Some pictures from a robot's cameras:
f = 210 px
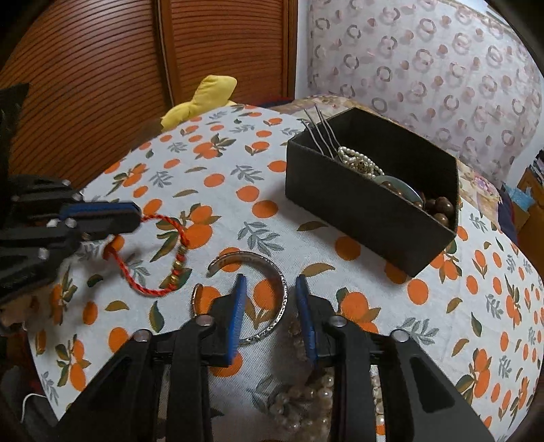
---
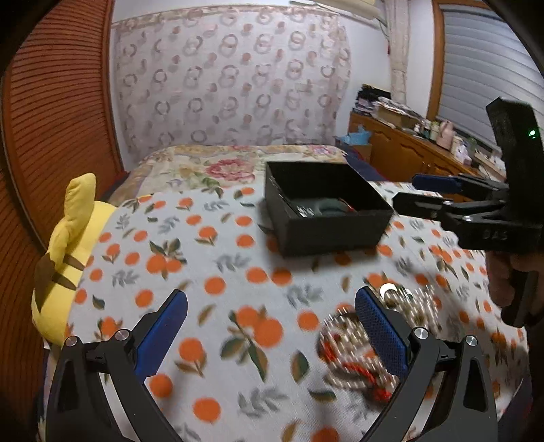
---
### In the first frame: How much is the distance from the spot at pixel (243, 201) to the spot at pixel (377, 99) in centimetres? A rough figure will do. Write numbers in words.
Two hundred centimetres

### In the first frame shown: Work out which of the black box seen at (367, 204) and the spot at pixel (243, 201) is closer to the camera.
The black box seen at (367, 204)

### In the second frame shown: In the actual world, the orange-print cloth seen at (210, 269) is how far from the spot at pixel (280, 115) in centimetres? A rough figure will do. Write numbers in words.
Two hundred four centimetres

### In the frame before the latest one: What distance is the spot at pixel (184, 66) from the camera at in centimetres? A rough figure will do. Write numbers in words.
Fifty-five centimetres

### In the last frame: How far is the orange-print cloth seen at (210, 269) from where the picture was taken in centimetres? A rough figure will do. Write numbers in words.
Twenty centimetres

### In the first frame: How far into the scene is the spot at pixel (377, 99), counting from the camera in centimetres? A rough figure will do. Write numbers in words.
One hundred forty-six centimetres

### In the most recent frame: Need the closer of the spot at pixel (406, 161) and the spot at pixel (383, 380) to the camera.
The spot at pixel (383, 380)

